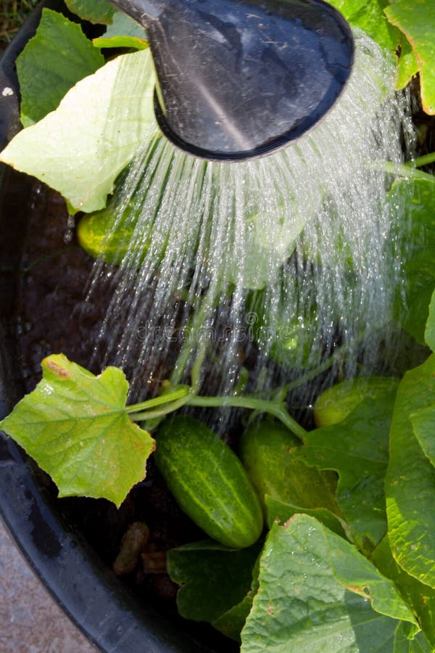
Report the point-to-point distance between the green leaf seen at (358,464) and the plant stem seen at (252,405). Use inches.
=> 3.8
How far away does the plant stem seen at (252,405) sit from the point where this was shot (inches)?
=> 32.8
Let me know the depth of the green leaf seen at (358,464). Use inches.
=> 30.9
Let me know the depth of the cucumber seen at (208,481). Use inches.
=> 31.9
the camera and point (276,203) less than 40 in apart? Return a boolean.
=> True
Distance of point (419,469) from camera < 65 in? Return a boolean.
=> True
